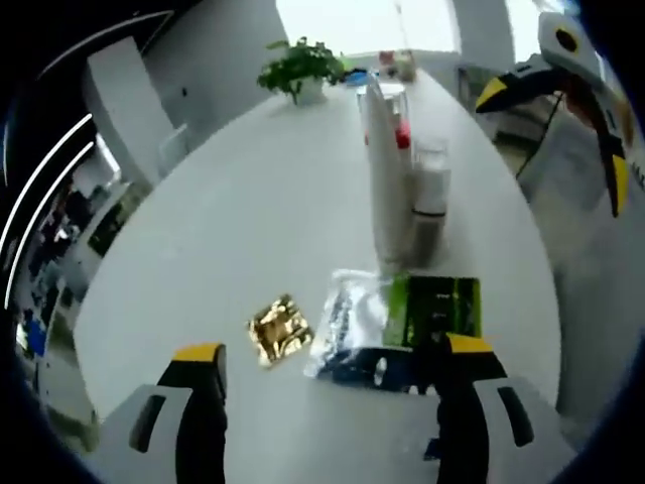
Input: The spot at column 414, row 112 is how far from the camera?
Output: 500 mm from the camera.
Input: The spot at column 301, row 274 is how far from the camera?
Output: 245 mm from the camera.
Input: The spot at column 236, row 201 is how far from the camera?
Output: 391 mm from the camera.
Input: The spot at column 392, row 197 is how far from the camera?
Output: 134 mm from the camera.
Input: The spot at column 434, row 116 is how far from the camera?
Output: 463 mm from the camera.
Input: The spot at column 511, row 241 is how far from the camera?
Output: 196 mm from the camera.
